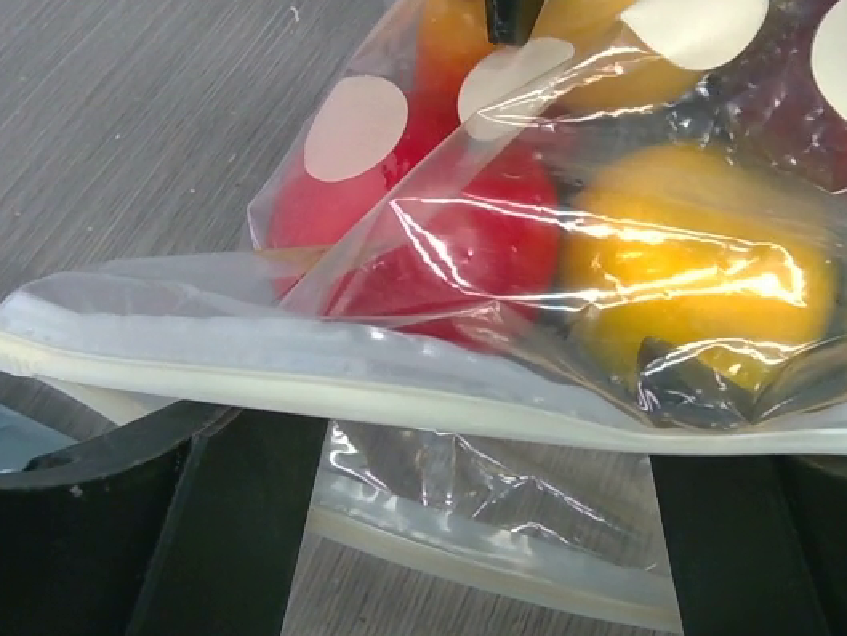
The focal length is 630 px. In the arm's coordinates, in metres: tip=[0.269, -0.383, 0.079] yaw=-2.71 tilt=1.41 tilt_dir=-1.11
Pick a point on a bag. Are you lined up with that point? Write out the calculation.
Bag: at (615, 130)
Going straight down, the gripper lands at: (483, 348)
Gap right in the image ≈ 0.033 m
Gap up in the image ≈ 0.028 m
Image right, in the arm's axes = (cos(yaw), sin(yaw)) = (cos(-2.71), sin(-2.71)) = (-0.908, -0.418)
Image up, in the arm's axes = (-sin(yaw), cos(yaw)) = (0.418, -0.908)
Move = gap right × image right + gap up × image up = 0.033 × (-0.908, -0.418) + 0.028 × (0.418, -0.908) = (-0.018, -0.039) m
Goal = tip + move = (0.269, -0.383) + (-0.018, -0.039) = (0.251, -0.422) m
Length of the move = √((-0.018)² + (-0.039)²) = 0.043 m
Lined up (within 0.02 m)? 0.043 ≥ 0.02, so no
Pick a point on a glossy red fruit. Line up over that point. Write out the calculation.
Glossy red fruit: at (783, 120)
Going straight down, the gripper lands at: (483, 348)
Gap right in the image ≈ 0.067 m
Gap up in the image ≈ 0.032 m
Image right, in the arm's axes = (cos(yaw), sin(yaw)) = (cos(-2.71), sin(-2.71)) = (-0.908, -0.418)
Image up, in the arm's axes = (-sin(yaw), cos(yaw)) = (0.418, -0.908)
Move = gap right × image right + gap up × image up = 0.067 × (-0.908, -0.418) + 0.032 × (0.418, -0.908) = (-0.047, -0.057) m
Goal = tip + move = (0.269, -0.383) + (-0.047, -0.057) = (0.222, -0.440) m
Length of the move = √((-0.047)² + (-0.057)²) = 0.074 m
Already lined up (within 0.02 m)? 0.074 ≥ 0.02, so no
